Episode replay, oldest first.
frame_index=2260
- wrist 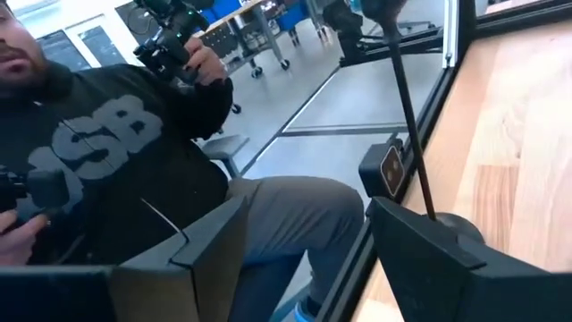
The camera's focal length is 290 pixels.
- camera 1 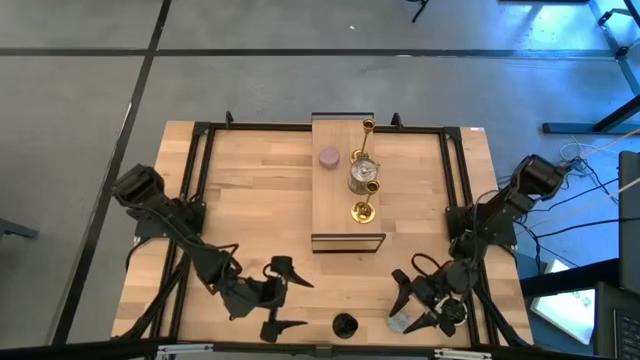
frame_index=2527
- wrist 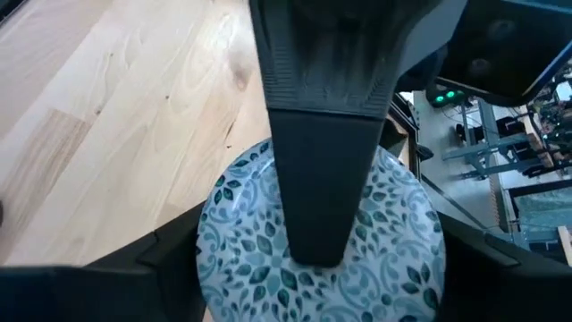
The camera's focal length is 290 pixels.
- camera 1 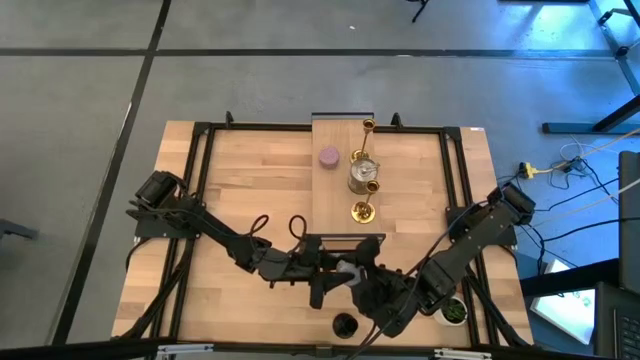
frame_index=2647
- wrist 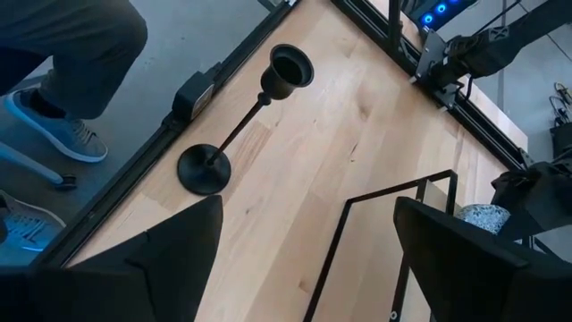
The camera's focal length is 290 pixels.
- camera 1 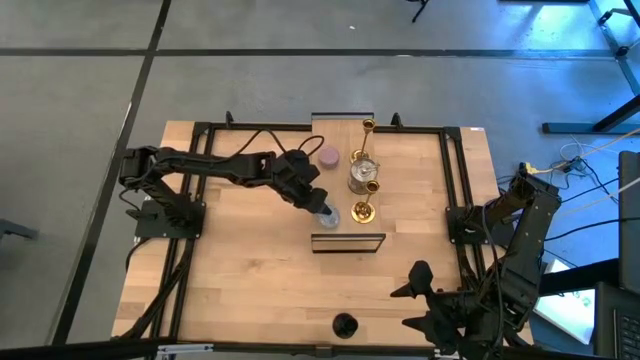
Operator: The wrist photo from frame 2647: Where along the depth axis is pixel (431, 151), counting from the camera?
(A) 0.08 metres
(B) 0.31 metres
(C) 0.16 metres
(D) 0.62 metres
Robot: D
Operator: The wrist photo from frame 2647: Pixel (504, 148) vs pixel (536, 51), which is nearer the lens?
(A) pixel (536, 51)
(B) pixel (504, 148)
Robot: B
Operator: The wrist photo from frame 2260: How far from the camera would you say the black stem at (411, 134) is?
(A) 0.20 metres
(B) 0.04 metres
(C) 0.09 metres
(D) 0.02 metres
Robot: A
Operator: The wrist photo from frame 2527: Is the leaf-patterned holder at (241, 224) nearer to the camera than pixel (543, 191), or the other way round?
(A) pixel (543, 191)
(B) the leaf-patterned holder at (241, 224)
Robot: B
